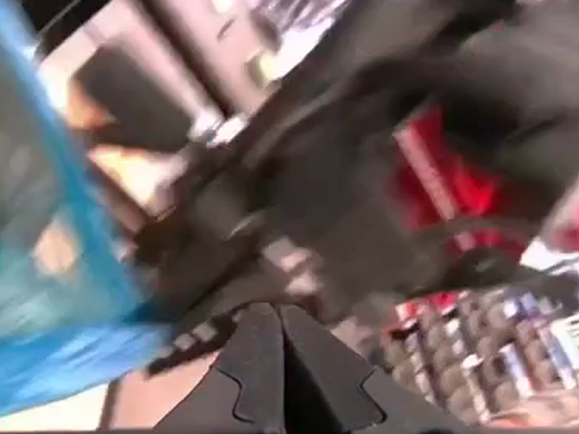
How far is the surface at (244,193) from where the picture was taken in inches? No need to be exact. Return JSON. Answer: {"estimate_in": 8}
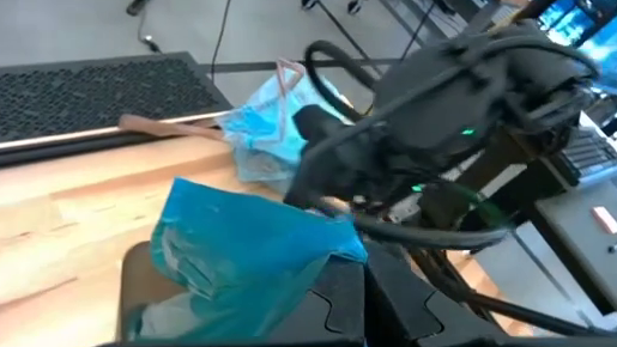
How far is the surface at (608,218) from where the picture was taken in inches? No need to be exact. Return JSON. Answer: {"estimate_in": 41}
